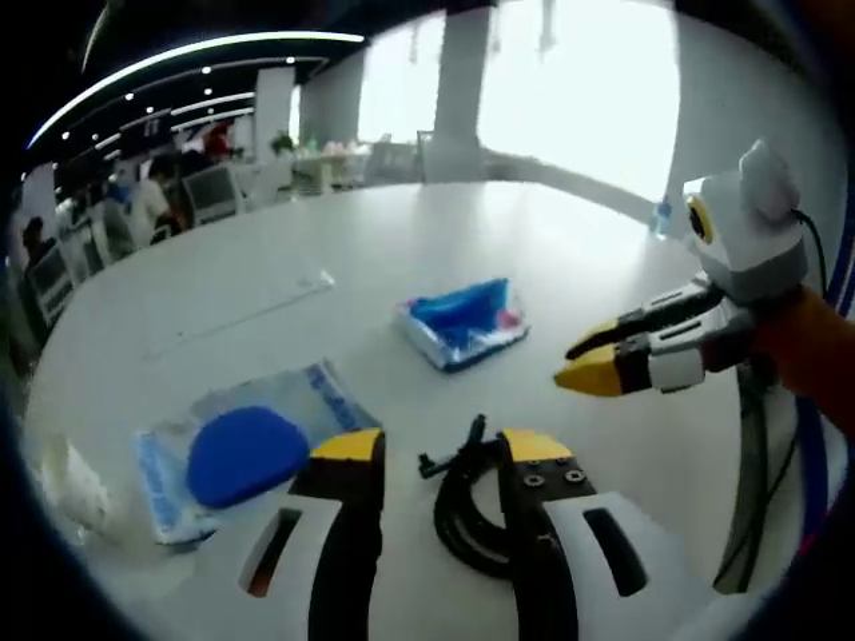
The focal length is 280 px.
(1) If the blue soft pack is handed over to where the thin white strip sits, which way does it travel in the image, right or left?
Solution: left
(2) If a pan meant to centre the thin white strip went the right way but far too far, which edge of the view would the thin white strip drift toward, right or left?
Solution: right
